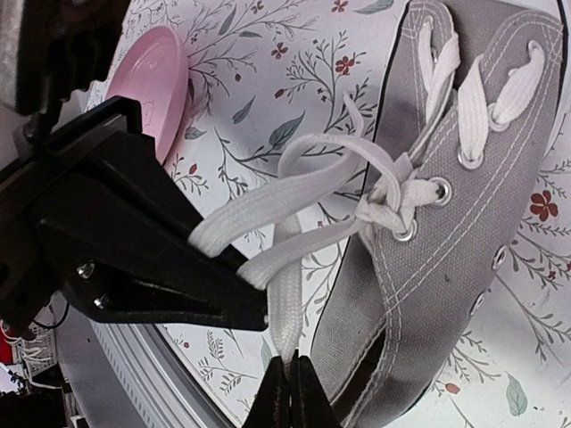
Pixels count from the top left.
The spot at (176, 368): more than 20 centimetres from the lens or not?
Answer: yep
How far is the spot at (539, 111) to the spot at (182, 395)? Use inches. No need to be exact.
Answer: The distance is about 13 inches.
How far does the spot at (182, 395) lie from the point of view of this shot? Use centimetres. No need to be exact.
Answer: Around 25 centimetres.
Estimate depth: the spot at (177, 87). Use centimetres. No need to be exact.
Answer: Approximately 23 centimetres.
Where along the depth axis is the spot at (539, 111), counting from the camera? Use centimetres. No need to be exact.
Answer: 7 centimetres.
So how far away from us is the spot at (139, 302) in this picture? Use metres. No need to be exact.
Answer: Maybe 0.10 metres.
